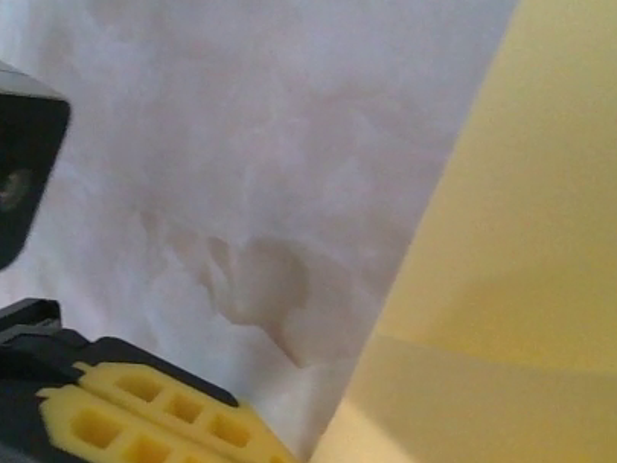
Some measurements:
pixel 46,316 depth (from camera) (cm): 17
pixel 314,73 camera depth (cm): 14
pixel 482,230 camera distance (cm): 10
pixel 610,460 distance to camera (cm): 9
